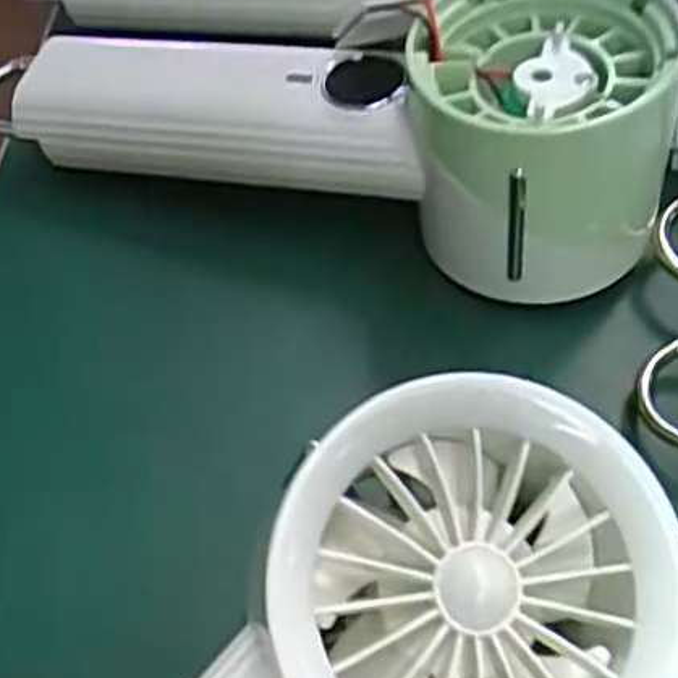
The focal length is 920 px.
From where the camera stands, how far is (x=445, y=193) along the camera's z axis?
0.227m

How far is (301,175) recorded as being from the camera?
0.810 ft

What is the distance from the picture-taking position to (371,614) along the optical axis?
0.137m

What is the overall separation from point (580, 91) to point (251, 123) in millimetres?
81

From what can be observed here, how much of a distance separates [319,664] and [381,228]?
0.477ft

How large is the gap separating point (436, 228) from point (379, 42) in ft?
0.161

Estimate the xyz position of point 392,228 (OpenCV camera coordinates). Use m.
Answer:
(0.015, -0.030, 0.251)

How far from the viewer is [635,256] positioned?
242 millimetres

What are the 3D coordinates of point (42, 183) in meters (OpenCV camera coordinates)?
(-0.089, -0.047, 0.275)

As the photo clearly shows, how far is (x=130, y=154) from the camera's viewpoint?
0.260m

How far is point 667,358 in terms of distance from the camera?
0.228 metres

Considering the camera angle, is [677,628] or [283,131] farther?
[283,131]

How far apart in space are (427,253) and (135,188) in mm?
88

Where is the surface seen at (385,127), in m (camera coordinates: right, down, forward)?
(0.012, -0.053, 0.232)

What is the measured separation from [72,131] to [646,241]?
0.161 m

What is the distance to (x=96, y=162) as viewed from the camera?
0.872 feet

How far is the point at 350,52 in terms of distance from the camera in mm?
239

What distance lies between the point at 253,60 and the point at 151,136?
35 mm

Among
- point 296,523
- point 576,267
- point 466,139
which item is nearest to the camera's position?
point 296,523

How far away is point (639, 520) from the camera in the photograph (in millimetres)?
141

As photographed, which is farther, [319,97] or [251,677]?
[319,97]

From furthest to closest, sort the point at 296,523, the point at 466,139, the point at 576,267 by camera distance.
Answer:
the point at 576,267 → the point at 466,139 → the point at 296,523
